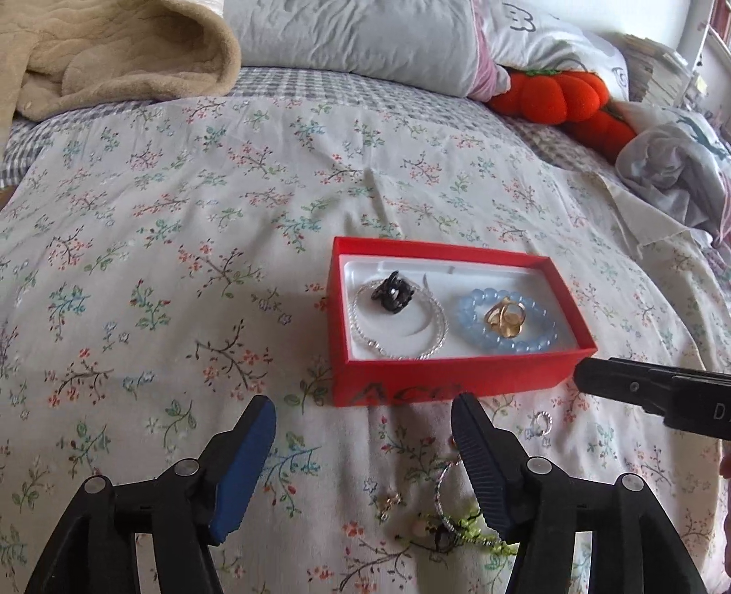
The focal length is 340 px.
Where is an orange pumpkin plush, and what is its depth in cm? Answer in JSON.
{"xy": [552, 98], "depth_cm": 59.6}
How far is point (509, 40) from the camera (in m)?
0.59
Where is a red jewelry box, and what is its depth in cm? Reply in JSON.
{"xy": [361, 382], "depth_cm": 17.7}
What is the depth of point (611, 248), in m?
0.41
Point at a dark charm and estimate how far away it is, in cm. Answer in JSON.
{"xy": [394, 294], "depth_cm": 20.7}
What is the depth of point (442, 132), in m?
0.44
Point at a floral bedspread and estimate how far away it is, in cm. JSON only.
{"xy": [166, 240], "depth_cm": 25.8}
